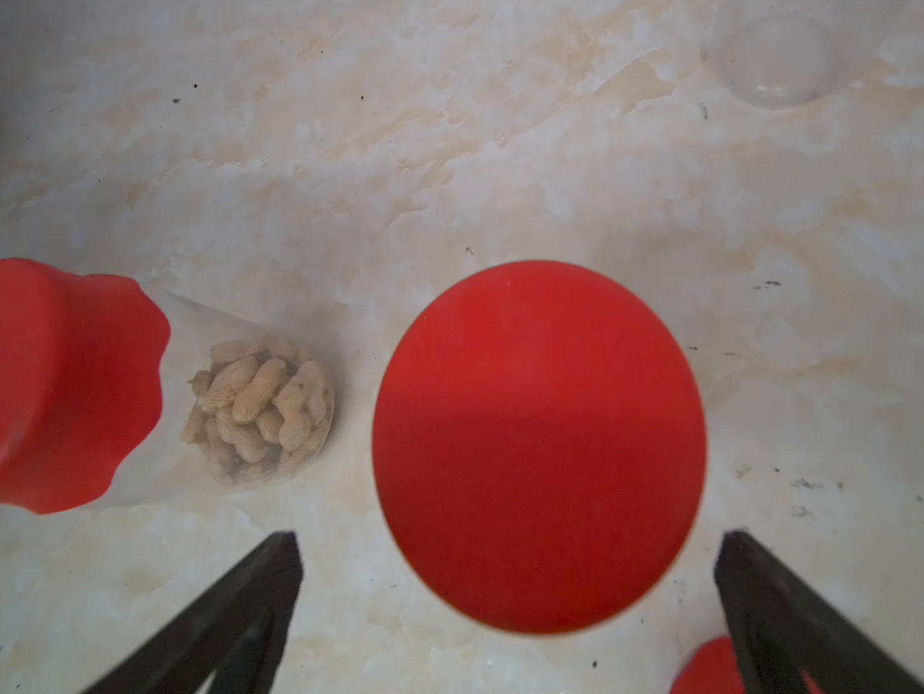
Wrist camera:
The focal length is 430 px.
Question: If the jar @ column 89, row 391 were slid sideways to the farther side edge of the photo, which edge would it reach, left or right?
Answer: Right

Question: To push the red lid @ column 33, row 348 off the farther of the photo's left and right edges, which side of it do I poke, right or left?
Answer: Left

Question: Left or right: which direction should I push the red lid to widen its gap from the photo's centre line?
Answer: Left

